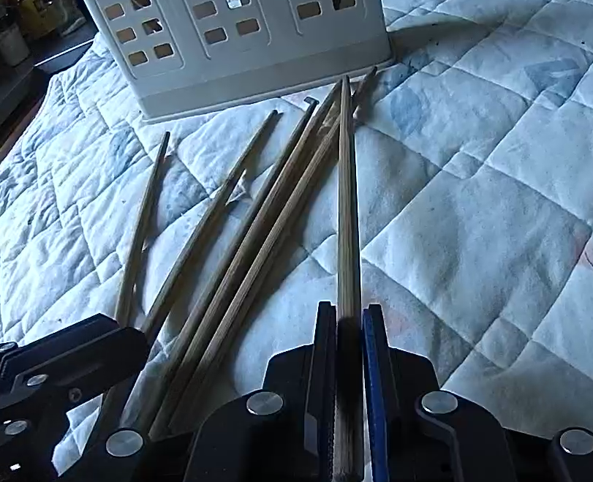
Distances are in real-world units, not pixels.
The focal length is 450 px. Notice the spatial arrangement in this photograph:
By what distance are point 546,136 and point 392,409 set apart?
0.592 feet

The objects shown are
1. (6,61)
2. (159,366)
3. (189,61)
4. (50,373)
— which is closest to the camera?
(50,373)

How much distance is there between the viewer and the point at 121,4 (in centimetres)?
24.8

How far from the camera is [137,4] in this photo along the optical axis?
0.823 feet

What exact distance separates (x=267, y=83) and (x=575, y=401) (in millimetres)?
255

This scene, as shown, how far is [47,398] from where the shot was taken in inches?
4.59

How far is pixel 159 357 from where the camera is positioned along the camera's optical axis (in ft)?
0.612

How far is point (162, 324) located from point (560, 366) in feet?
0.535

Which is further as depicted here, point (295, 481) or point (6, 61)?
point (6, 61)

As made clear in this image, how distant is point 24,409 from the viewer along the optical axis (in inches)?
4.16

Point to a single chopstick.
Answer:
[346,219]

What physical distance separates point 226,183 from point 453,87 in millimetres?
144

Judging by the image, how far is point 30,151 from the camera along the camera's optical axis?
387 millimetres

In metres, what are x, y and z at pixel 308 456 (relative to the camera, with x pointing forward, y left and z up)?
(0.074, -0.001, -0.038)

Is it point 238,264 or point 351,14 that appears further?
point 351,14

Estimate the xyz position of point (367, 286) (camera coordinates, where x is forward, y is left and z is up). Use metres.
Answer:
(0.178, -0.028, -0.018)

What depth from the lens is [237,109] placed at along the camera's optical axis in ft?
0.963

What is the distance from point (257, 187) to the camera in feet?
0.776
